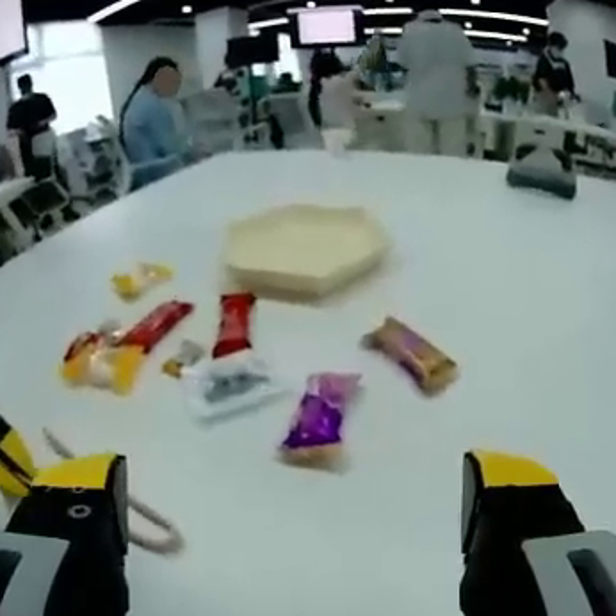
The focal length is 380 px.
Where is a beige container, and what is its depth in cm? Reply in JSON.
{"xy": [298, 250], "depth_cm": 49.4}
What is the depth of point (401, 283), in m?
0.410
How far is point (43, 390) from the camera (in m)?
0.293
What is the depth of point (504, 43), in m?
4.728
